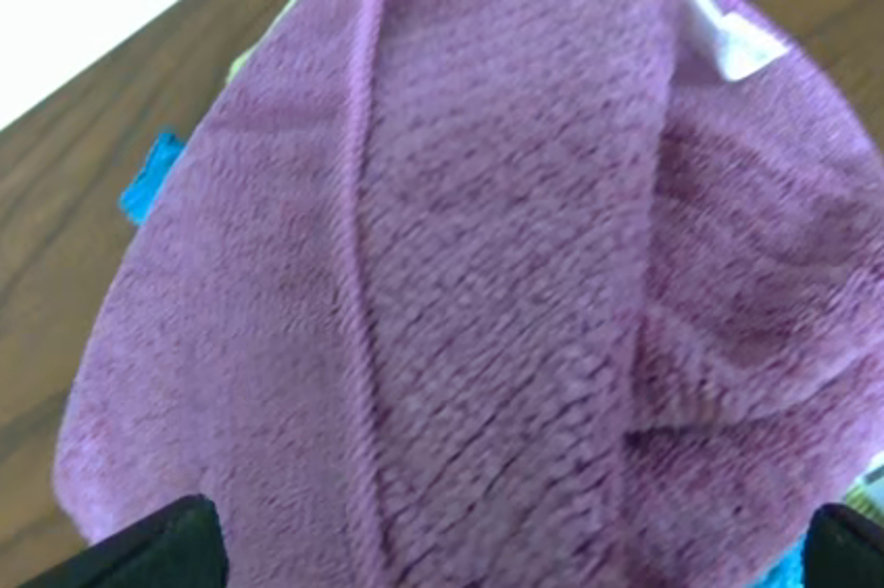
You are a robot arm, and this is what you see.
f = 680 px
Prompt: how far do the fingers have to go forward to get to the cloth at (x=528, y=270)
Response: To be level with the cloth at (x=528, y=270), the gripper must still advance 0.037 m.

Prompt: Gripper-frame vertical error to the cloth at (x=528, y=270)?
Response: In the gripper's own frame, the vertical correction needed to align with the cloth at (x=528, y=270) is 0.028 m up.

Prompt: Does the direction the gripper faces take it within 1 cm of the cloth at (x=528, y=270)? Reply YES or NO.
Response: NO.

